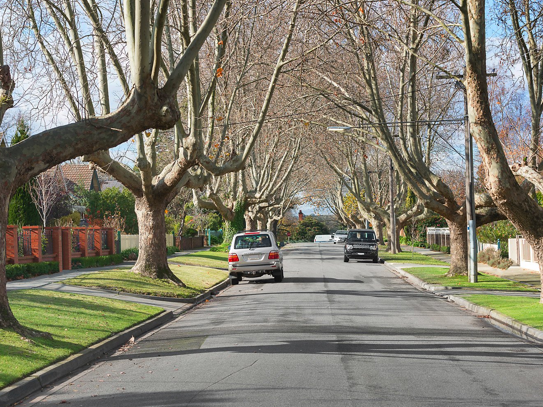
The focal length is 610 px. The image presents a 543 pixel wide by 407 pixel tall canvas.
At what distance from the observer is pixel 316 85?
28455 millimetres

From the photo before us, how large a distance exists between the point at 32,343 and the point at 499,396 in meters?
6.55

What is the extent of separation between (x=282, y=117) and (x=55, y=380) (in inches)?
700

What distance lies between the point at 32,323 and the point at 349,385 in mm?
6324

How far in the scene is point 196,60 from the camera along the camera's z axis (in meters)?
16.9

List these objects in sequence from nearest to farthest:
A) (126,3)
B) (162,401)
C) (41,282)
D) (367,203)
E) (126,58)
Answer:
(162,401)
(126,3)
(126,58)
(41,282)
(367,203)

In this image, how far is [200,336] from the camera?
37.0 feet

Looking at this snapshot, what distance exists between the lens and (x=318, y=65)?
21.6 m

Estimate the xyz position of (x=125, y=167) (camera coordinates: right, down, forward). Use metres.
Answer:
(-4.53, -1.13, 19.04)

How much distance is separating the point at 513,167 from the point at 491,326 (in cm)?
606

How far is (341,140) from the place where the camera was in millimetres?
43593

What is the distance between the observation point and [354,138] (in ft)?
142

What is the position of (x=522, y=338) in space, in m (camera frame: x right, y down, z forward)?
(4.52, 2.44, 11.08)

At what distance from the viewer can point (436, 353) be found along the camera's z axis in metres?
9.37

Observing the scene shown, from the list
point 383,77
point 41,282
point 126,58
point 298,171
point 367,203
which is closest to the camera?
point 126,58

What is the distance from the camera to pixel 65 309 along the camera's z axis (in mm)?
12941

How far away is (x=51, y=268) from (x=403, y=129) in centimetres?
1574

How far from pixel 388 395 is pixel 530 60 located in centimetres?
1464

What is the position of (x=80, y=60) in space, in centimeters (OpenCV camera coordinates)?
(-461, -344, 1477)

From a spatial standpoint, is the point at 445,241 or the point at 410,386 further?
the point at 445,241

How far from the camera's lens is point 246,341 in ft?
34.3

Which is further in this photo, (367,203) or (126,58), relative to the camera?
(367,203)

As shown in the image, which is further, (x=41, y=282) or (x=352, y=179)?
(x=352, y=179)
